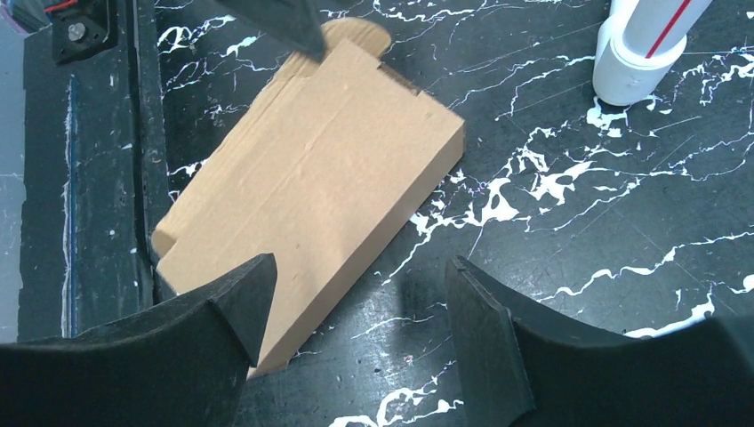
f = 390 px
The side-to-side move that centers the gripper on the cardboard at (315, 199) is 26 mm left.
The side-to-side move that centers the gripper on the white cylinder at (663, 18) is 130 mm right.
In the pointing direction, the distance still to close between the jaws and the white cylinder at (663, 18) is 85 mm.
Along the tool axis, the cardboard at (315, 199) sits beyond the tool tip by 65 mm.
